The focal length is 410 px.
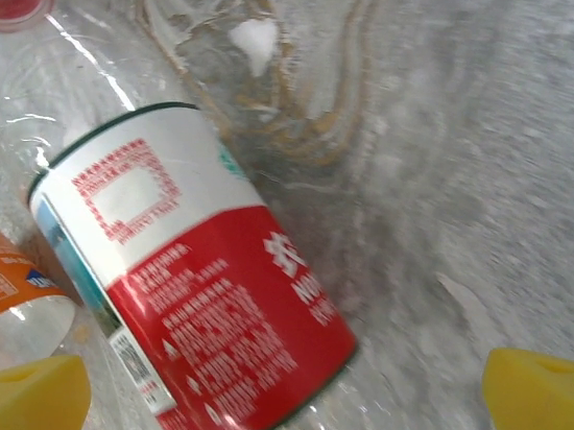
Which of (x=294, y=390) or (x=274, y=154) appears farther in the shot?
(x=274, y=154)

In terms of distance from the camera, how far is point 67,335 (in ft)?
0.603

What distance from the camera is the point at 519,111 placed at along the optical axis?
0.134 metres

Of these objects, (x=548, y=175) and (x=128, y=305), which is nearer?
(x=128, y=305)

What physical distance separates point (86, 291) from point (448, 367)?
0.398 ft

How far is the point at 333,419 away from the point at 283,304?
0.075 m

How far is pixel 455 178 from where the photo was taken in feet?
0.459

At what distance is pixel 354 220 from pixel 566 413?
90 millimetres

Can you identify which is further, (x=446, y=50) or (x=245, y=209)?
(x=446, y=50)

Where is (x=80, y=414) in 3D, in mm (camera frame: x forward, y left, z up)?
(91, 47, -46)

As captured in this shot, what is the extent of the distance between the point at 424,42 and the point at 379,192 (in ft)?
0.176

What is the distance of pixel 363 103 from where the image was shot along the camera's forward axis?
146 millimetres

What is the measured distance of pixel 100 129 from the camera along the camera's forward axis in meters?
0.108

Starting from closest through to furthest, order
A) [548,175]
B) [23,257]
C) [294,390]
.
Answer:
[294,390] → [548,175] → [23,257]

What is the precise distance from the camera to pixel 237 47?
0.157 m

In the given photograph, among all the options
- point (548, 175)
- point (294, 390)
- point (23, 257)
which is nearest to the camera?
point (294, 390)

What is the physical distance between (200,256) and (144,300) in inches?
0.71

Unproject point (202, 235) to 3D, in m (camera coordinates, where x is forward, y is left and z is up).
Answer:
(0.106, 0.022, -0.005)

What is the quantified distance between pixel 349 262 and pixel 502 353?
6.9 centimetres

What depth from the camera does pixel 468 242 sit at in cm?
14.0

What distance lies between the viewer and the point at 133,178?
0.349ft

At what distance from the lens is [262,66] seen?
15.5cm

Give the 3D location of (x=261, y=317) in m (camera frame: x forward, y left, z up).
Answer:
(0.104, 0.007, -0.026)
